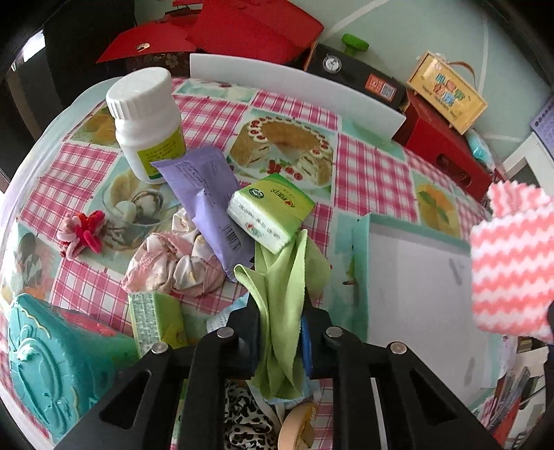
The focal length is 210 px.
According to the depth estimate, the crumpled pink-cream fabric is 129 mm from the camera.
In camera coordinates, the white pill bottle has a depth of 108 mm.
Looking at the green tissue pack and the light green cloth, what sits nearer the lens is the light green cloth.
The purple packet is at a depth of 131 mm.
